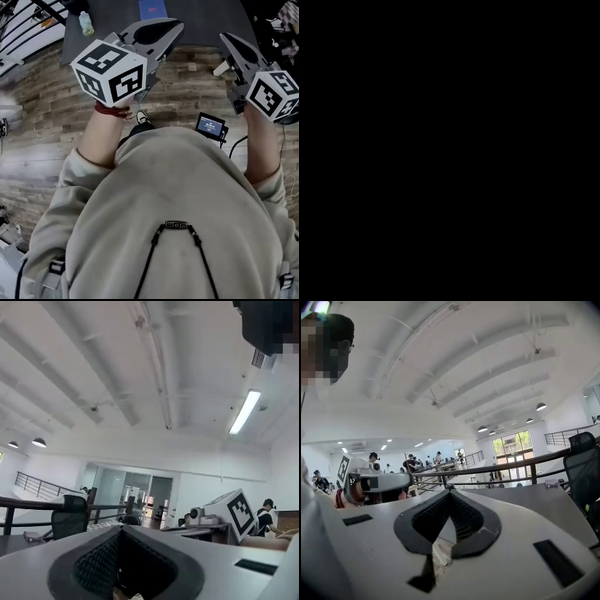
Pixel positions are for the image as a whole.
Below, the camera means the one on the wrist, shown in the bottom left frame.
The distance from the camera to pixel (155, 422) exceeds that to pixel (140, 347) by 1.96 m.
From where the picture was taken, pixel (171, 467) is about 3.41 m away.
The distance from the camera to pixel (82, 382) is 2.71 m.
